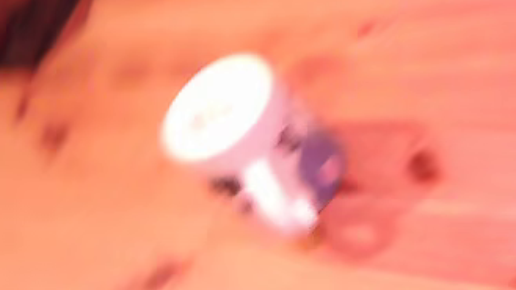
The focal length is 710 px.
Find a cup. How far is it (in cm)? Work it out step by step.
Pixel: (234, 126)
Opposite edges: (185, 86), (335, 192)
Size in the image = sqrt((335 - 185)**2 + (192 - 86)**2) = 184 px
Physical size ~ 11.0 cm
Depth = focal length * physical size / size in the image = 710 * 11.0 / 184 = 42.4 cm
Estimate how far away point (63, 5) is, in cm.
72.8
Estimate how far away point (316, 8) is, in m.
0.546
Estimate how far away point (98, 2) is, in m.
0.700
